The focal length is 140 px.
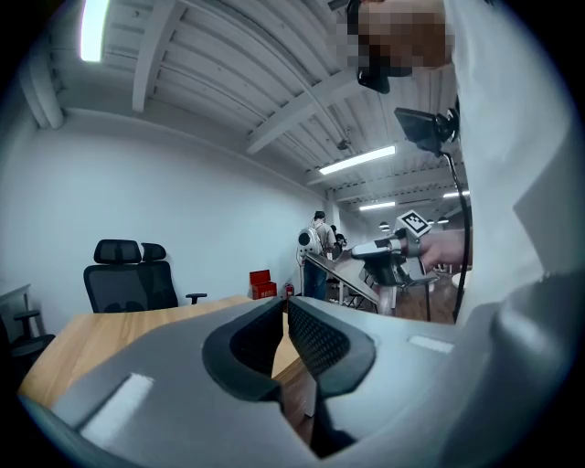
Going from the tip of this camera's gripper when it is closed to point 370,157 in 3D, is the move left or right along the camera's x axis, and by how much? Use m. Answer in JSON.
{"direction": "right", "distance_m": 1.053}

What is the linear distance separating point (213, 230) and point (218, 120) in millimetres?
1462

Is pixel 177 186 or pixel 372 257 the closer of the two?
pixel 372 257

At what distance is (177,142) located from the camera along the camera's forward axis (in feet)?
3.848

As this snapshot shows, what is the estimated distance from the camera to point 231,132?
162.9 centimetres

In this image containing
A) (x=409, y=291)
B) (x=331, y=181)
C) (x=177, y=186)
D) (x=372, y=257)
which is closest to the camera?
(x=372, y=257)

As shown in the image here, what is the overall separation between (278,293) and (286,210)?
4.807 ft

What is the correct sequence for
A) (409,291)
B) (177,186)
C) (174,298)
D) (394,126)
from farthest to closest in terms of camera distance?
(409,291)
(394,126)
(177,186)
(174,298)

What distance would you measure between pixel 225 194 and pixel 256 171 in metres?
0.699

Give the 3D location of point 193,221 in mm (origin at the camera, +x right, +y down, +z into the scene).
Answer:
(-1034, -94, 1326)

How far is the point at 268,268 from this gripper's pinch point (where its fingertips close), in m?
2.050

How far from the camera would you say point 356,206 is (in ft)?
14.891

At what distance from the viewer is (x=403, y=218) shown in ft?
0.814

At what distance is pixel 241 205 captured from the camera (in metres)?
1.821

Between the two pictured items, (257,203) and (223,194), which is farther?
(257,203)

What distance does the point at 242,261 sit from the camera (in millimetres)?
1753

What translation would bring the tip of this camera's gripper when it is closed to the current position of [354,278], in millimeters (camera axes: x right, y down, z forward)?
(115, 37, 129)

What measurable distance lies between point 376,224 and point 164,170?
18.548ft

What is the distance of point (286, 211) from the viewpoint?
2.527 meters

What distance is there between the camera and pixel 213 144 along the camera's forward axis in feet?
4.771

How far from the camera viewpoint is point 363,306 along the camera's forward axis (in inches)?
72.32

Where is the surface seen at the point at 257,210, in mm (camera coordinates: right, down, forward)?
(-473, -294, 2023)

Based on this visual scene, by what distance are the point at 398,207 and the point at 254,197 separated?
4.822 meters

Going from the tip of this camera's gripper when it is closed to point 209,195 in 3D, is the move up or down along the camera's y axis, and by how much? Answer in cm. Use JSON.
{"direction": "up", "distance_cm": 47.1}

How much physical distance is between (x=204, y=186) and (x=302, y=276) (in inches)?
87.35

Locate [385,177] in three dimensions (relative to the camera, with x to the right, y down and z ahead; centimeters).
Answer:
(256.5, -140.4, 313.3)

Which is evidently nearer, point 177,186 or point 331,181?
point 177,186
